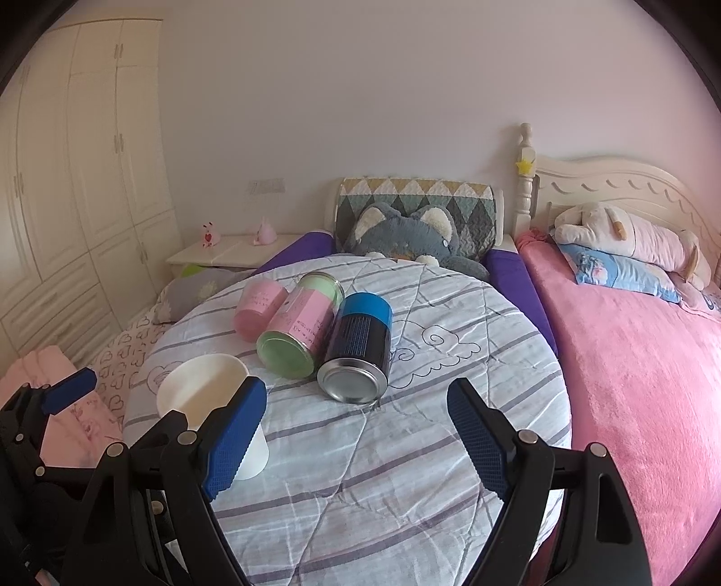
In this picture, how far from the camera is the pink cup located at (264, 295)? [centimeters] Number only.
Answer:
34.6
The blue-black metal can or the nightstand located at (234, 251): which one is farther away from the camera?
Answer:
nightstand
How wide do my fingers need to spread to hold the blue-black metal can? [centimeters] Number only.
Answer:
5.8
